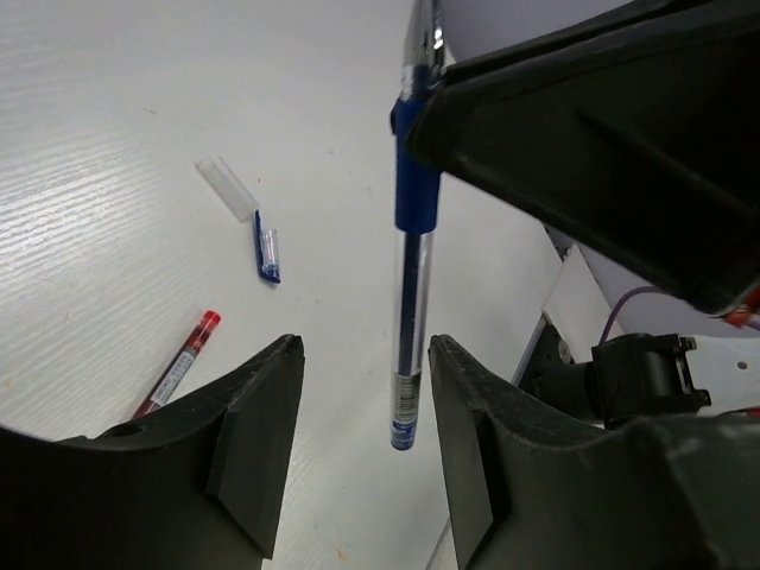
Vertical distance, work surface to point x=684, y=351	15.3 cm
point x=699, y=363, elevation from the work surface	16.1 cm
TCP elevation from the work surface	14.0 cm
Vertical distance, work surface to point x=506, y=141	21.0 cm
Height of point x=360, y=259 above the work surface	0.0 cm
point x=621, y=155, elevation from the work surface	22.5 cm
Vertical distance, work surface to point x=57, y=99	0.0 cm
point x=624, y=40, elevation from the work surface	23.4 cm
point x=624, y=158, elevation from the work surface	22.5 cm
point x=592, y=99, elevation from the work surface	22.6 cm
